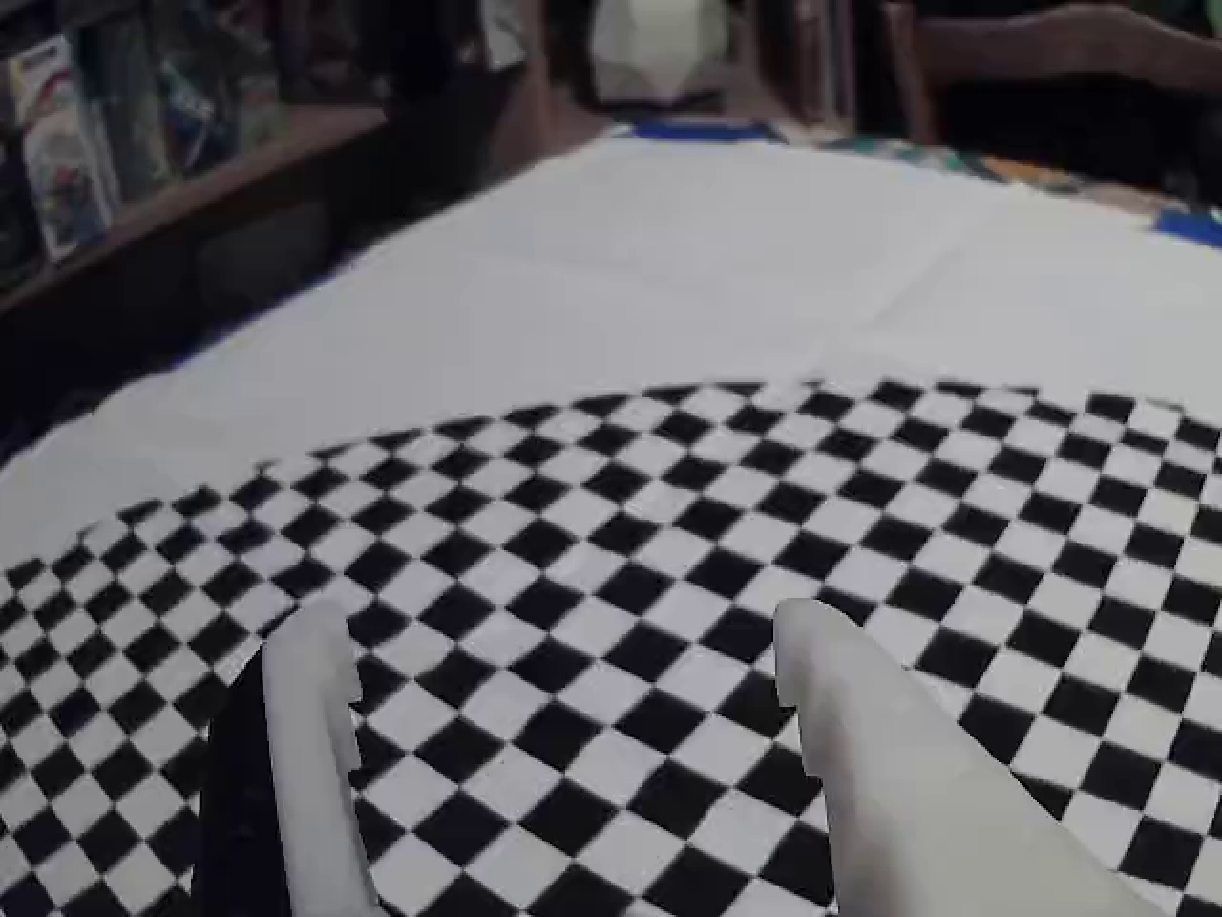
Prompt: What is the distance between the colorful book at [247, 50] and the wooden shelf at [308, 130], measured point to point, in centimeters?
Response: 12.5 cm

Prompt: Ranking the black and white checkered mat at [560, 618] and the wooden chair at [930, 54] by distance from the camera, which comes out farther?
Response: the wooden chair

